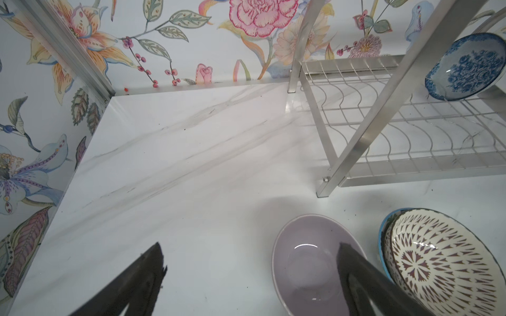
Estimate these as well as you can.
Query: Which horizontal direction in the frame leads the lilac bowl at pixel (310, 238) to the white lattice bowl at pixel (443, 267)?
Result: Right
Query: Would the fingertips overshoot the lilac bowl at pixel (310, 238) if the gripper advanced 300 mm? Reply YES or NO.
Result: YES
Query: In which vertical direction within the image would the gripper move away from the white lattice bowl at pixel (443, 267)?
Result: Up
